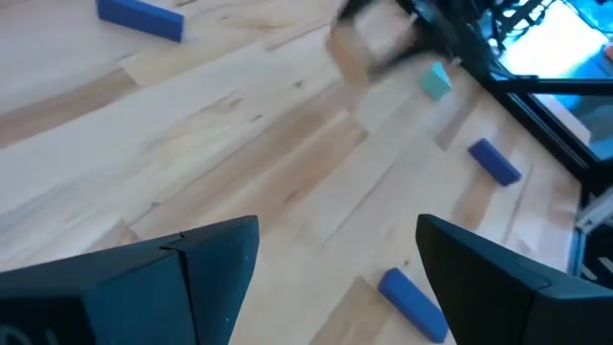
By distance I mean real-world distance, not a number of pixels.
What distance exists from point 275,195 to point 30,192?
0.182 meters

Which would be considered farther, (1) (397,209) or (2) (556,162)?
(2) (556,162)

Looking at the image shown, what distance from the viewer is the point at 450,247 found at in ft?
0.275

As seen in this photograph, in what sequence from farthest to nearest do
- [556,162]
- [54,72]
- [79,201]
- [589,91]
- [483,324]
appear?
[556,162] > [589,91] > [54,72] > [79,201] > [483,324]

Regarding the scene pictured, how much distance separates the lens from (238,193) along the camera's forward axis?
28.0cm

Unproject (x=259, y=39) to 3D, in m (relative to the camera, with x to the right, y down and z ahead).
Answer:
(-0.061, -0.165, 0.374)

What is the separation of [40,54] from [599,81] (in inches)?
26.91

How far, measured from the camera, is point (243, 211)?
274mm

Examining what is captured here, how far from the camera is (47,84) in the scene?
253 mm

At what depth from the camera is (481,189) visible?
16.64 inches

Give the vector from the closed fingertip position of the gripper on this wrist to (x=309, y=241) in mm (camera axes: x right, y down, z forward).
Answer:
(-10, 42, 178)

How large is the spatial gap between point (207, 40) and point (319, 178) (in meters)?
0.197

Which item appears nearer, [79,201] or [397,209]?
[79,201]

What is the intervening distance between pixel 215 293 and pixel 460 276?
2.41 inches

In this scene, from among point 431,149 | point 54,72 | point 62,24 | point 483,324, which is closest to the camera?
point 483,324

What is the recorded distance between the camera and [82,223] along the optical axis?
0.726ft

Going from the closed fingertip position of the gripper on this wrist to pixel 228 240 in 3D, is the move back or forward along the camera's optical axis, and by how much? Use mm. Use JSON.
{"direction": "back", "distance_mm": 26}

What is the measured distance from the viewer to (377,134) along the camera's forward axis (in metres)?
0.387

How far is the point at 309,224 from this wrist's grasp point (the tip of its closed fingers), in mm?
188

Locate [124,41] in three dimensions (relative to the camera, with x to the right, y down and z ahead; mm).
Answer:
(-180, -131, 299)

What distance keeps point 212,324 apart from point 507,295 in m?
0.064

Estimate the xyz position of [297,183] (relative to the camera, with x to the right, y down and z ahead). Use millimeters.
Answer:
(-12, 7, 309)

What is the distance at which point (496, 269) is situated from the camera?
0.219 ft

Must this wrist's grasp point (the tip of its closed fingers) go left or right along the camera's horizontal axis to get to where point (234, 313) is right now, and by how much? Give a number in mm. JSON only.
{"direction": "left", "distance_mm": 30}

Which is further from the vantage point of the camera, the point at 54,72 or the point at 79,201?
the point at 54,72

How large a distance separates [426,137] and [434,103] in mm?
77

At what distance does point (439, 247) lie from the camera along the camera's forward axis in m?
0.090
